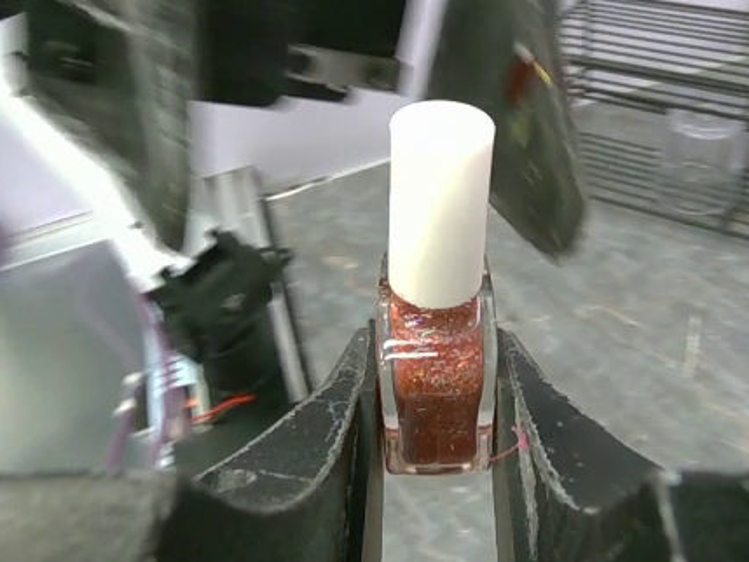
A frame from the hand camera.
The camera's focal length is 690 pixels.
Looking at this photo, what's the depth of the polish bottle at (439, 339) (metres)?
Depth: 0.111 metres.

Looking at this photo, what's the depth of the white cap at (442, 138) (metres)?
Depth: 0.096 metres.

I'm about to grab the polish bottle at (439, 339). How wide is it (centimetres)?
Around 1.9 centimetres, I'd say.

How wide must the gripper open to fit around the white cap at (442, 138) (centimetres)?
Somewhere near 1.5 centimetres.

